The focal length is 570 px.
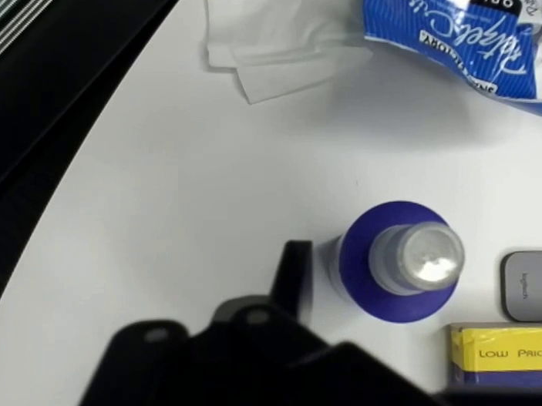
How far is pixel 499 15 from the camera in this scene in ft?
0.971

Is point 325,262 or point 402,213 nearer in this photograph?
point 402,213

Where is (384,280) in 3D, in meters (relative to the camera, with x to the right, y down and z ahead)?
(0.039, 0.027, 0.193)

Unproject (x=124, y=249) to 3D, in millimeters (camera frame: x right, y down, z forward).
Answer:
(-90, 29, 371)

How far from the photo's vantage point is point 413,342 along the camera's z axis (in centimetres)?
35.4

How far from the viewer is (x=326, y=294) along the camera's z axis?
361mm

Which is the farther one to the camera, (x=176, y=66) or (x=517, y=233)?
(x=176, y=66)

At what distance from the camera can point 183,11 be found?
38.6 cm

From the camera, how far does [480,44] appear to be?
0.987 feet

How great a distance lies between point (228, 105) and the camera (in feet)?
1.239

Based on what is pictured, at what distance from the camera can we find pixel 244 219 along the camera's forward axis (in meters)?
0.369

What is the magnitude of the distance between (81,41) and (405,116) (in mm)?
215

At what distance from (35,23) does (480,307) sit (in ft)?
1.114

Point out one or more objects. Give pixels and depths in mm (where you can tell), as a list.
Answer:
- blue snack packet (451, 18): 304 mm
- clear lid (430, 256)

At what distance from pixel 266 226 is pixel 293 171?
4.0cm

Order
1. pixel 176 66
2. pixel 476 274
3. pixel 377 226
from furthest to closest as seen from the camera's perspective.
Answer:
pixel 176 66 > pixel 476 274 > pixel 377 226

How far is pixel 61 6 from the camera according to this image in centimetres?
38.8

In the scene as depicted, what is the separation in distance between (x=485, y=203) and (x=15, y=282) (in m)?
0.300
